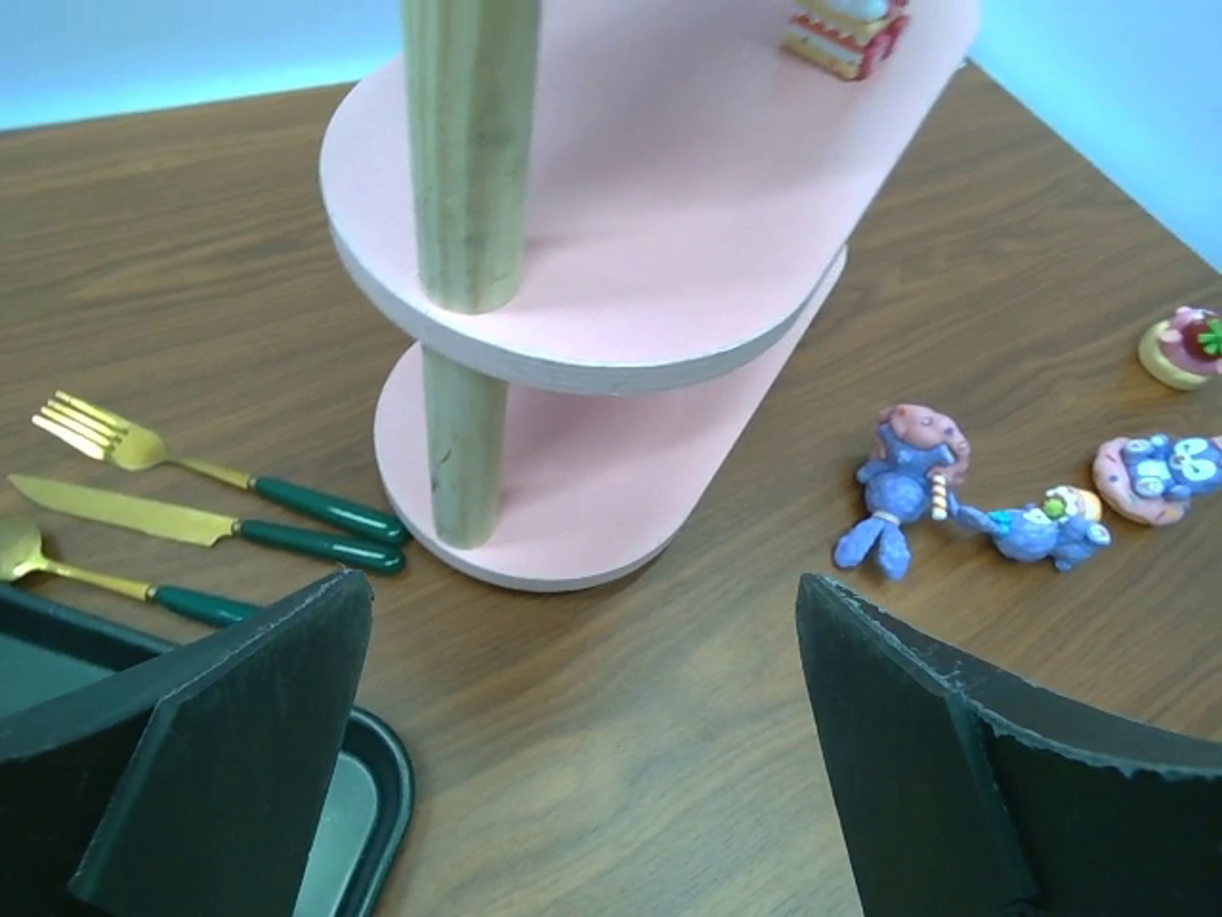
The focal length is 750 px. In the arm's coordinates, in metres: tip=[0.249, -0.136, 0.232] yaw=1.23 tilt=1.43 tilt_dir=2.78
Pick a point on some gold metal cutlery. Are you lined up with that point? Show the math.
Gold metal cutlery: pixel (316, 507)
Going straight down, the gripper lands at: (529, 789)
Offset right in the picture ≈ -0.115 m
Offset up in the picture ≈ 0.127 m
Picture right, in the arm's axes = (cos(yaw), sin(yaw)) = (cos(1.23), sin(1.23)) = (0.334, 0.942)
Picture up, in the arm's axes = (-sin(yaw), cos(yaw)) = (-0.942, 0.334)
Move = offset right · picture right + offset up · picture up = -0.115 · (0.334, 0.942) + 0.127 · (-0.942, 0.334) = (-0.158, -0.066) m
Goal = tip + move = (0.249, -0.136) + (-0.158, -0.066) = (0.091, -0.202) m
Distance to move = √((-0.158)² + (-0.066)²) = 0.171 m
Lined up (within 0.02 m)? 0.171 ≥ 0.02, so no
